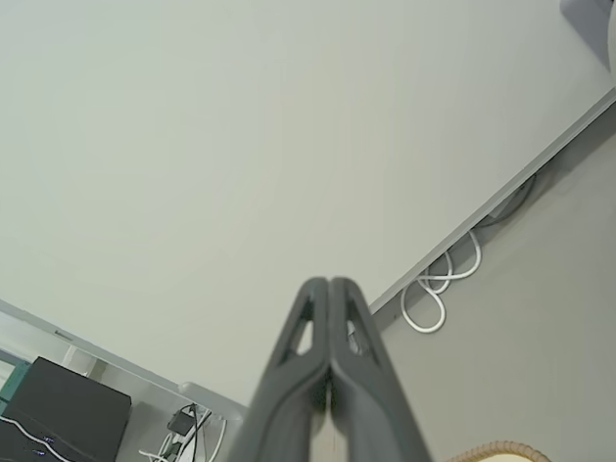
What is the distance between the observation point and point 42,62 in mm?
670

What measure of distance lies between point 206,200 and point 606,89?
2.079 feet

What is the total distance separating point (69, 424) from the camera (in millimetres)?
1956

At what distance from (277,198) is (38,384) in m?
1.712

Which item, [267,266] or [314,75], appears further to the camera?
[267,266]

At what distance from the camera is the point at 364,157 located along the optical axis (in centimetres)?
74.7

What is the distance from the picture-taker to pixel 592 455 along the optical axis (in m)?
0.501

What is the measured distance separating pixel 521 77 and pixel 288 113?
1.116ft

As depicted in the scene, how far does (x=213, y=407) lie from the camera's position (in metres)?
1.029

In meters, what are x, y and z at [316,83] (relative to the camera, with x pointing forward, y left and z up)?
(0.689, -0.013, 0.206)

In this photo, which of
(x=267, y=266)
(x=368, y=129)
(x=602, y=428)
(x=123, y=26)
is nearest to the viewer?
(x=602, y=428)

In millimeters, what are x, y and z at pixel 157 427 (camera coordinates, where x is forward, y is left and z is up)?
(1798, 577, -751)

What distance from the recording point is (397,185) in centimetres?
77.2

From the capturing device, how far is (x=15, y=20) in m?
0.643

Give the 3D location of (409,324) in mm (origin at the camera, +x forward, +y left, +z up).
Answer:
(896, -195, -179)

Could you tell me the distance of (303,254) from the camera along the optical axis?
836mm

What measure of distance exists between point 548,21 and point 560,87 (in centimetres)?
9.8

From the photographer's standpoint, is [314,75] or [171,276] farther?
[171,276]

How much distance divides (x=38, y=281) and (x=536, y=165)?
2.859 ft

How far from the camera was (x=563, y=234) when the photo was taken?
0.715 metres

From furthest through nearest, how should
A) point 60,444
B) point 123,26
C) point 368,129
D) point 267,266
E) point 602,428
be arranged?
point 60,444, point 267,266, point 368,129, point 123,26, point 602,428

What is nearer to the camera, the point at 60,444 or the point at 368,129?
the point at 368,129

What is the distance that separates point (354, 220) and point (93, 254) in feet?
1.470
